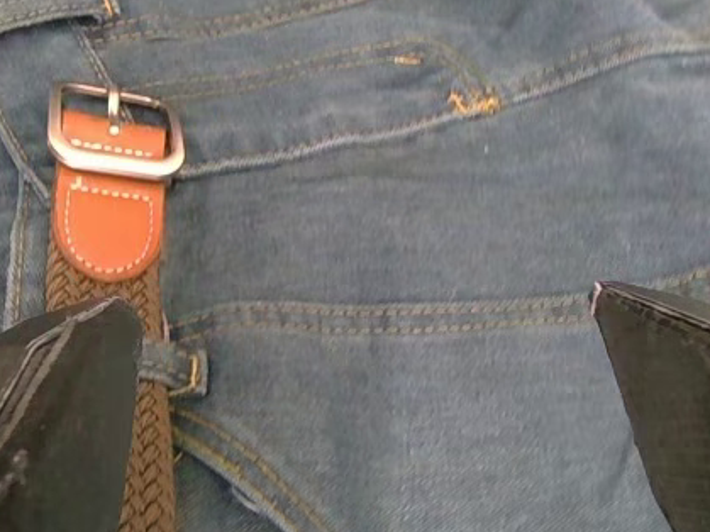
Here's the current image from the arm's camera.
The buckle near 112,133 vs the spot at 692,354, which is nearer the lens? The spot at 692,354.
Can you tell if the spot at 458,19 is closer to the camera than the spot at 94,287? No.
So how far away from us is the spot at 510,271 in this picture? 226 mm.
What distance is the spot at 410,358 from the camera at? 203 mm.
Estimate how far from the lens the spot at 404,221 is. 225 mm.
